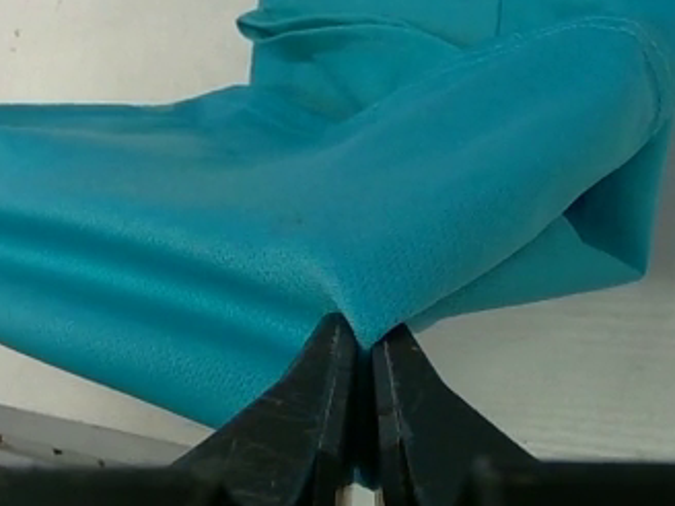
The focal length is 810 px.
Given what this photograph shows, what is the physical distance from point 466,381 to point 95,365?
17.7cm

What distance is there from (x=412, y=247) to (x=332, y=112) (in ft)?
0.730

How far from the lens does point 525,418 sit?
307 mm

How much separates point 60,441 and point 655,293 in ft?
1.071

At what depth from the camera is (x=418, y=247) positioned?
150mm

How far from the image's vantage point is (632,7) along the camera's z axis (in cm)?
29.1

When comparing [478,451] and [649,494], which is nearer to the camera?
[649,494]

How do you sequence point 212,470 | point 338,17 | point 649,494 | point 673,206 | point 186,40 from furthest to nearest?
point 186,40, point 338,17, point 673,206, point 212,470, point 649,494

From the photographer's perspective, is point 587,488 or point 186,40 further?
point 186,40

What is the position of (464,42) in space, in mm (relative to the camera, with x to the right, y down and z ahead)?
(52, -86, 327)

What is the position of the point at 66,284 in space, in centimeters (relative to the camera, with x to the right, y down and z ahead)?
(-6.5, 0.7, 19.6)

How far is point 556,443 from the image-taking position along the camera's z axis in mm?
300

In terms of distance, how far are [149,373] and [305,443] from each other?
91 millimetres

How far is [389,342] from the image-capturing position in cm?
12.8

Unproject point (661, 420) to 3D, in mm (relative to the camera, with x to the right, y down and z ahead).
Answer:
(113, 58, 280)

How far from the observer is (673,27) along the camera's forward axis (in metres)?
0.284

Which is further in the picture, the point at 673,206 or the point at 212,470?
the point at 673,206

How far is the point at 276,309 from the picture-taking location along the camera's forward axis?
15.7cm

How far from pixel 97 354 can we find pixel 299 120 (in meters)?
0.198

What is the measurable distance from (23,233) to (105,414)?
24.6cm

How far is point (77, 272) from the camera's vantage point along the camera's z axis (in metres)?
0.195

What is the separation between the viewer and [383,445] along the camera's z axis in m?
0.089

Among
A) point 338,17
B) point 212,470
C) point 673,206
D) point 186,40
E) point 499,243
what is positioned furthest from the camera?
point 186,40
